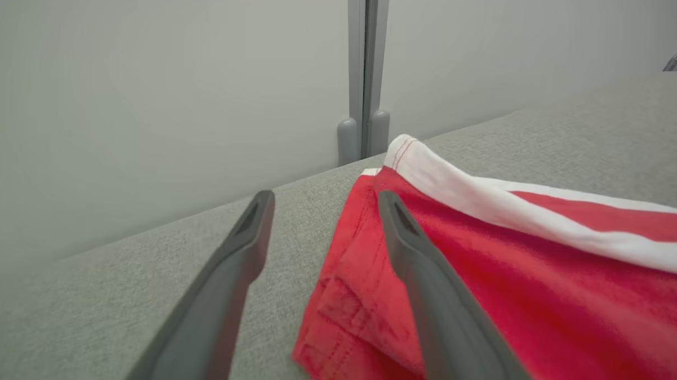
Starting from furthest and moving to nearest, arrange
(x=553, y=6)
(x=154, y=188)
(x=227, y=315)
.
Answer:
(x=553, y=6) > (x=154, y=188) > (x=227, y=315)

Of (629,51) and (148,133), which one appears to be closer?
(148,133)

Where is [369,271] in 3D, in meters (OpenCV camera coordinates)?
(0.016, 0.043, 0.145)

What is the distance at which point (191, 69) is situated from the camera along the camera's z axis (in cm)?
34.0

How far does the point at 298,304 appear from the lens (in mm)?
144

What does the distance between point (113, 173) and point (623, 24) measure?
3.471ft

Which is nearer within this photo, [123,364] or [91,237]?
[123,364]

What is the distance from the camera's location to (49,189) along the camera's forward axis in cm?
36.6

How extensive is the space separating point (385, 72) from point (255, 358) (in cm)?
44.3

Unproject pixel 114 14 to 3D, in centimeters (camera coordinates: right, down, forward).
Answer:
(-24.7, -19.4, 27.5)

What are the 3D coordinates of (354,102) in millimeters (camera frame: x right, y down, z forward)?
(27, -151, 461)

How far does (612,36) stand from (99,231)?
1.12m

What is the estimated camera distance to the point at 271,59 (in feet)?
1.21

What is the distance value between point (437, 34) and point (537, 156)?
313mm

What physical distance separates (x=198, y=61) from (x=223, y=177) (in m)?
0.19

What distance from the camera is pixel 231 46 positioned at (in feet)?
1.11

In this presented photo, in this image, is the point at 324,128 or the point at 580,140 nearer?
the point at 580,140

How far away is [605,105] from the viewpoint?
11.22 inches

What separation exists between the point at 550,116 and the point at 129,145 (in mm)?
520

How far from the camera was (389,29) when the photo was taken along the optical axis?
0.40 meters

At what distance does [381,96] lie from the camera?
1.576ft

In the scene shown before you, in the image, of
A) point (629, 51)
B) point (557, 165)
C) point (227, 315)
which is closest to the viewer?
point (227, 315)

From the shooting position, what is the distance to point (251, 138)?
0.43 m
